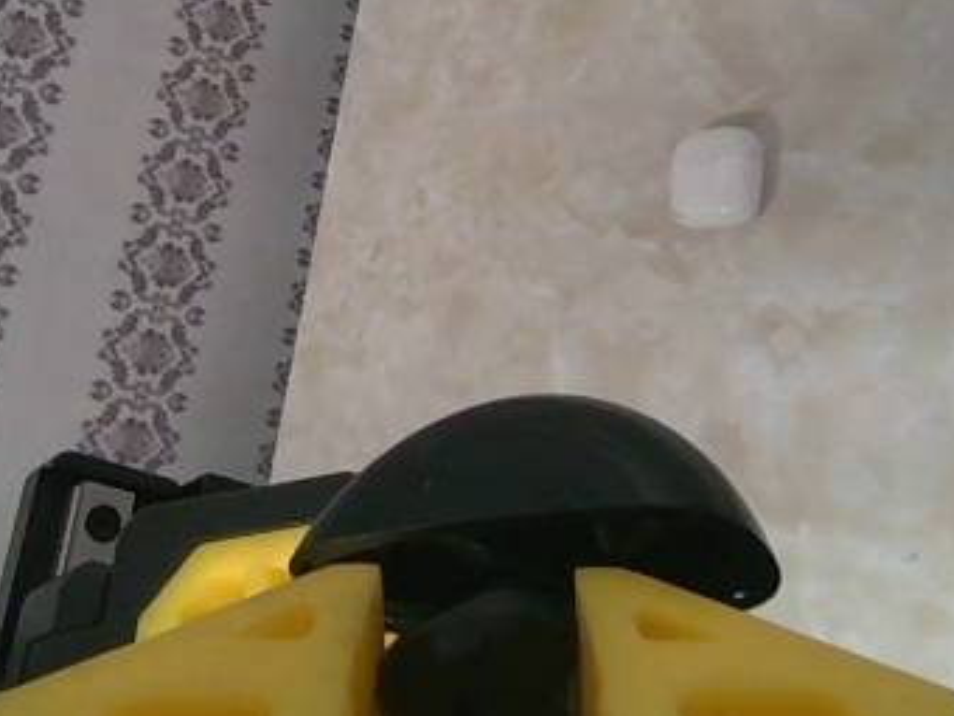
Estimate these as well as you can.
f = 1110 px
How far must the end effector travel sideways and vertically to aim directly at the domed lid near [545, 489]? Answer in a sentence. 1 centimeter right and 1 centimeter up should do it.
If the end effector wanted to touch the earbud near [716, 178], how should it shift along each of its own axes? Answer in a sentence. The hand-frame displacement from the fingertips to the earbud near [716, 178] is 11 centimeters right, 13 centimeters down and 38 centimeters forward.
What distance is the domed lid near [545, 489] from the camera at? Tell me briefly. Approximately 9 centimeters.
